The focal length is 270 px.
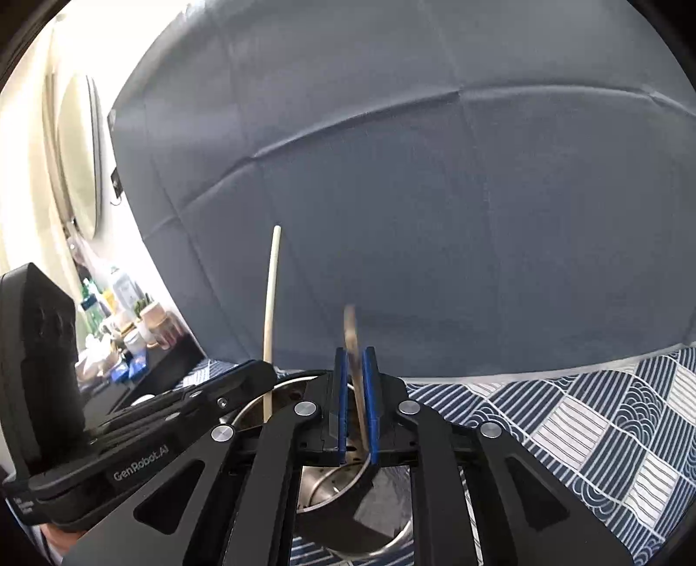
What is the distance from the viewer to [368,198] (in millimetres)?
228

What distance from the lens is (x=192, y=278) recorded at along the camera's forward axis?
1.328 ft

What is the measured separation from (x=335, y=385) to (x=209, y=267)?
35.1 centimetres

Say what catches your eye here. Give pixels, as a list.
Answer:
- wooden utensil (351, 331)
- blue-and-white patterned cloth (609, 427)

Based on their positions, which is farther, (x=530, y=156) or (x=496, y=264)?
(x=496, y=264)

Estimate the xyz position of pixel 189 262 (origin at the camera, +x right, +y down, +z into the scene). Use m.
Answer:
(-0.258, -0.044, 0.384)

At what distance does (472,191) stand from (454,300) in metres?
0.108

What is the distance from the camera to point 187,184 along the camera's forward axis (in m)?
0.299

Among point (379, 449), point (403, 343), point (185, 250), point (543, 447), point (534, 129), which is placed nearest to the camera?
point (379, 449)

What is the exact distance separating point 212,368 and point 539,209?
599 millimetres

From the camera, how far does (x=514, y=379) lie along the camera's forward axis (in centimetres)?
26.9

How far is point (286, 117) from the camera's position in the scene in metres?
0.211

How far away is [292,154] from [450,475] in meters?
0.262

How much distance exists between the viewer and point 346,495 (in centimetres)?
9.7

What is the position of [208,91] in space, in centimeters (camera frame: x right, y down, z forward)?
(-16.3, -23.2, 21.7)

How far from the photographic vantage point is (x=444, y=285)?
0.246m

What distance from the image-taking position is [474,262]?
0.222 m

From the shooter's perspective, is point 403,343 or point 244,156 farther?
point 403,343
